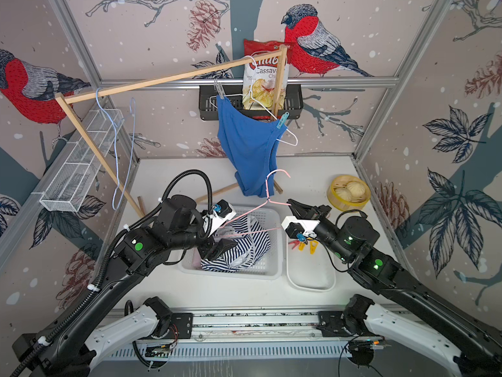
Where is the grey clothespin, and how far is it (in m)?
(222, 93), 0.817 m
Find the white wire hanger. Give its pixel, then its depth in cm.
(250, 92), 91.5 cm
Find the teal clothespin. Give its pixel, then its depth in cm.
(283, 119), 70.8 cm
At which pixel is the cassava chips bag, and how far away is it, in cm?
(260, 79), 87.1 cm
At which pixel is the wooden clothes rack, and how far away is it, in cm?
(62, 99), 53.0 cm
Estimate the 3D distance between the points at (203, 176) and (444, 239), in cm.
83.3
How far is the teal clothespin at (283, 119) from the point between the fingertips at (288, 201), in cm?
24.7
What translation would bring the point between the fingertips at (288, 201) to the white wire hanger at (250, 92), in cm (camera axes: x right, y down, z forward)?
-9.1, -39.7, 24.8
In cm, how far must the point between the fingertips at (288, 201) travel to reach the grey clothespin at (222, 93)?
43.6
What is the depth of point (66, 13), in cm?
74.8
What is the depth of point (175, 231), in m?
0.489
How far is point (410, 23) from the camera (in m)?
0.802
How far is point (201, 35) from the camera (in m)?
0.851
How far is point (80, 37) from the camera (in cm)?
80.9
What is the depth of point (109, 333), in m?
0.519
